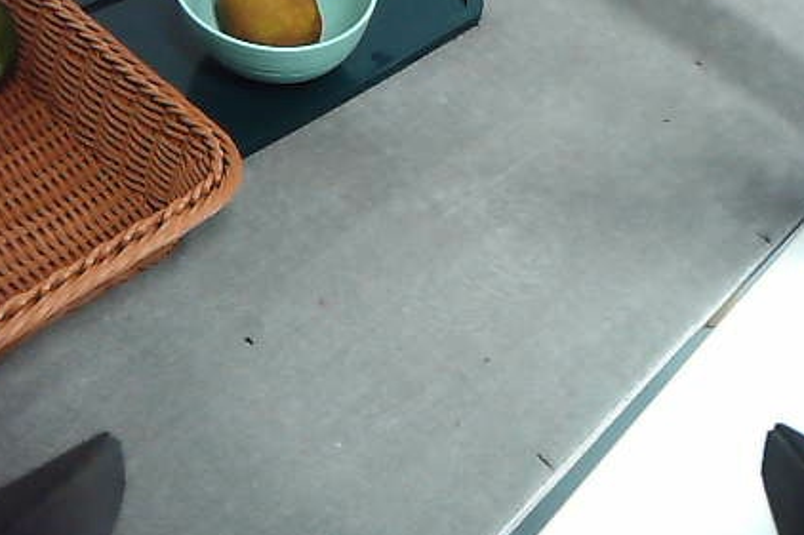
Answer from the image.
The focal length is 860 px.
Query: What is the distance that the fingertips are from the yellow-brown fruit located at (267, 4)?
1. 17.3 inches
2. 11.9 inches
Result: 1. 17.3 inches
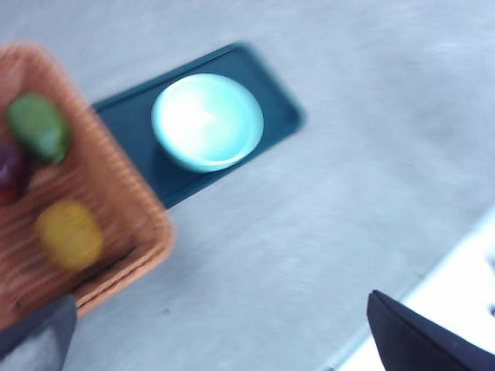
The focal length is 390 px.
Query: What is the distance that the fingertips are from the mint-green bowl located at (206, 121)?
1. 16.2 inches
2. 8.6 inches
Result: 1. 16.2 inches
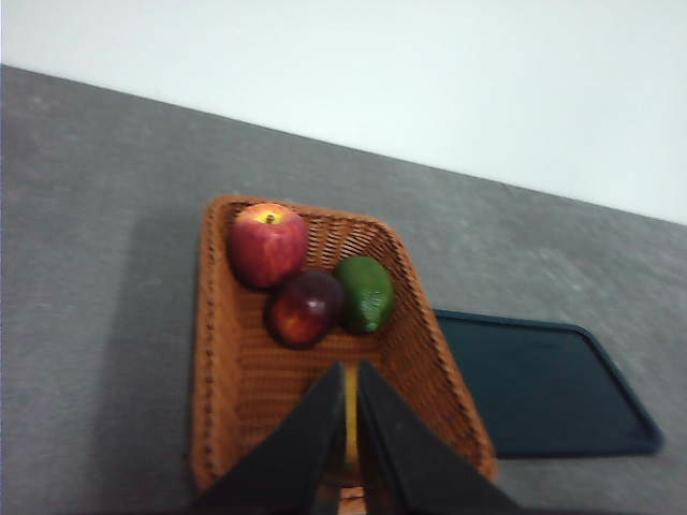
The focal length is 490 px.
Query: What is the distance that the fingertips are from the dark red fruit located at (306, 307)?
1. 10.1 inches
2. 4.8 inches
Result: 1. 10.1 inches
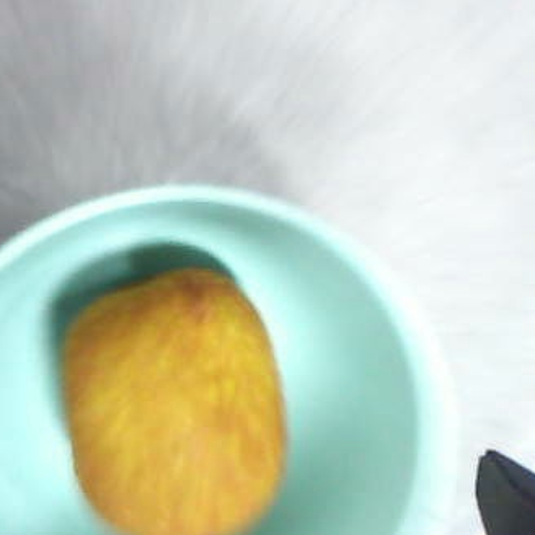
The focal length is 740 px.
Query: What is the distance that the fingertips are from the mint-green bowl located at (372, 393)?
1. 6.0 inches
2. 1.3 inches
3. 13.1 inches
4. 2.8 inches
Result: 4. 2.8 inches
